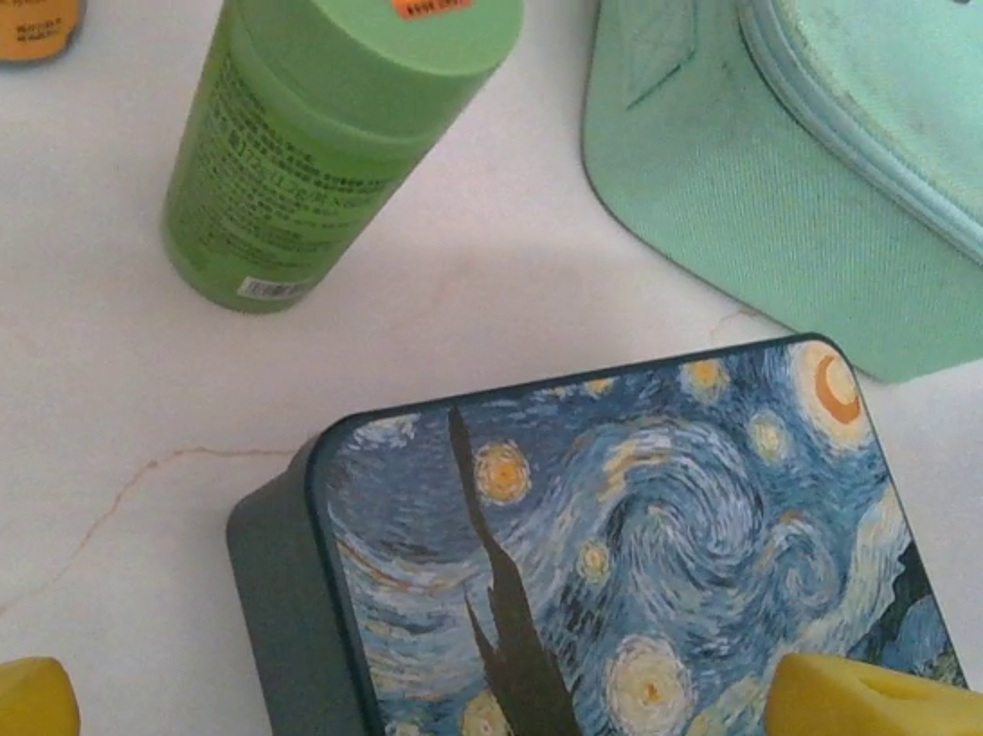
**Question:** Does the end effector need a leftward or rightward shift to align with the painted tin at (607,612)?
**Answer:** right

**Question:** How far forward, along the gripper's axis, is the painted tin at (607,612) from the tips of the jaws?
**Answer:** about 0.045 metres

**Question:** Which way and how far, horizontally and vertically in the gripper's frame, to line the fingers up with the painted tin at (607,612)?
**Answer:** 0.039 metres to the right; 0.024 metres down

